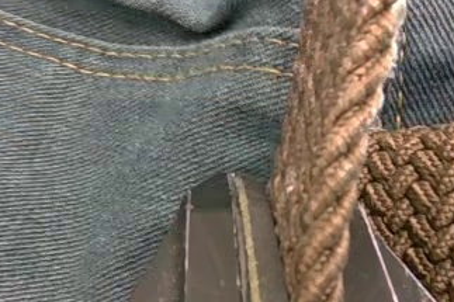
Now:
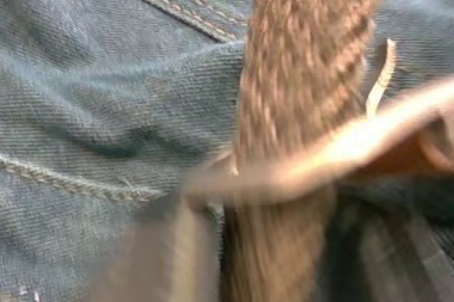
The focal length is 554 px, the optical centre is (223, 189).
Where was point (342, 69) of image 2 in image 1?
moved
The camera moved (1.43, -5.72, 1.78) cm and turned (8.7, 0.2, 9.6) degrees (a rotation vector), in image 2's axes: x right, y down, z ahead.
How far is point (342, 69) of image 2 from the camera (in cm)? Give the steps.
In image 1: it moved, so can't triangulate
Estimated depth ≈ 6.8 cm
